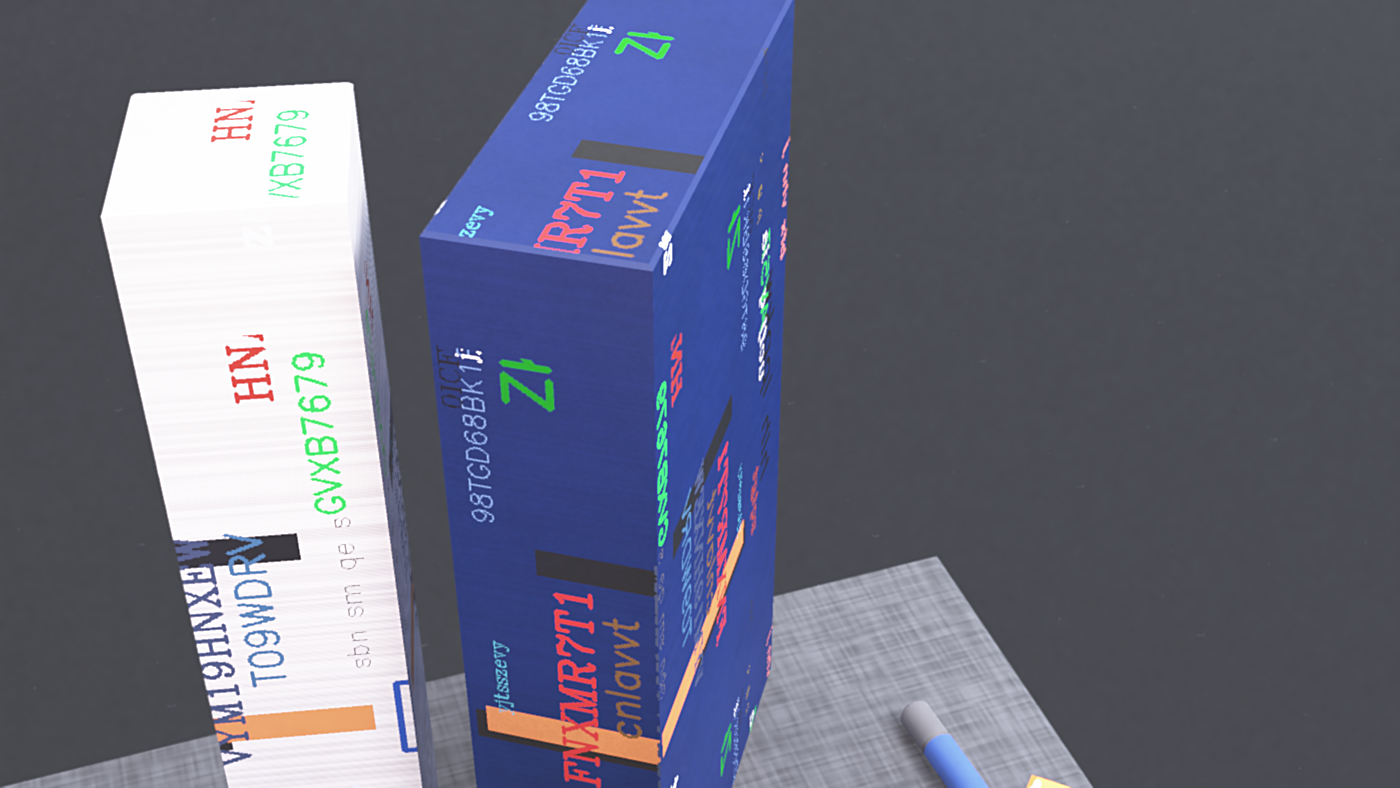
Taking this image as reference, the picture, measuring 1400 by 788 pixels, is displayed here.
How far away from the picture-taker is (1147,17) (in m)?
2.838

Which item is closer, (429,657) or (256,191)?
(256,191)

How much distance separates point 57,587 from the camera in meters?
1.841

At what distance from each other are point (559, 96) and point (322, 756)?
145 millimetres

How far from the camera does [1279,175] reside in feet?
8.104

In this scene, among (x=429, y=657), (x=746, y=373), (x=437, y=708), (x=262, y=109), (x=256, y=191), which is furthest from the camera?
(x=429, y=657)

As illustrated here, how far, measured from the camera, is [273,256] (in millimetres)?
312

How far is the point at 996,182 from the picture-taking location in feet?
8.052

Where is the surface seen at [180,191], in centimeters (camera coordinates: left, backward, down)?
(8.5, -30.9, -3.3)

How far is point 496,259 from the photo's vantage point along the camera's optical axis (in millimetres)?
301

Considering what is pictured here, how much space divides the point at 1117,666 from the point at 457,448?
1.514 metres

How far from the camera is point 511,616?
0.350m

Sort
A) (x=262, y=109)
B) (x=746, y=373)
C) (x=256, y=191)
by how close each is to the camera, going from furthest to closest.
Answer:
(x=746, y=373), (x=262, y=109), (x=256, y=191)

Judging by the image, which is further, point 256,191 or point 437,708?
point 437,708

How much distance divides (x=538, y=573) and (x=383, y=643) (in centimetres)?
4.5

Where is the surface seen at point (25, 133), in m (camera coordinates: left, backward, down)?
(0.913, -2.551, -0.353)

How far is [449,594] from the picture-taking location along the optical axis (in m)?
1.834

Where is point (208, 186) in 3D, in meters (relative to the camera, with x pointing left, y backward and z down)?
(0.081, -0.310, -0.034)

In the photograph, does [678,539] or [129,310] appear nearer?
[129,310]

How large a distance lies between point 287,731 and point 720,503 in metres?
0.099

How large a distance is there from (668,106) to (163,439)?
0.351 feet

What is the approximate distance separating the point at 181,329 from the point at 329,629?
74 mm

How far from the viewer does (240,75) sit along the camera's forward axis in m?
2.685
